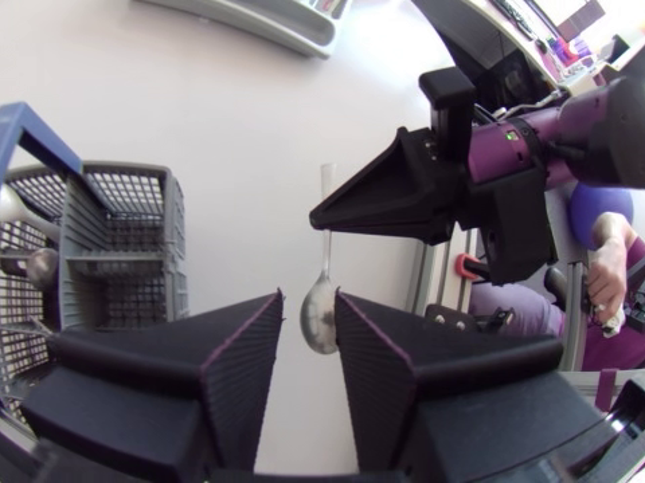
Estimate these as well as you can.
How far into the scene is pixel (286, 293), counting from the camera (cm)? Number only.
31.3
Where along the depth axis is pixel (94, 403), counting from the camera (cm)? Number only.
3.3
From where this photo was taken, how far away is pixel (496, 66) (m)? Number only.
1.611
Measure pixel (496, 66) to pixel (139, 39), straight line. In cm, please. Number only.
219.0
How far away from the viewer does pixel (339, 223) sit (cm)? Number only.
19.2
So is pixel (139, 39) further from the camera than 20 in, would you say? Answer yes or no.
no
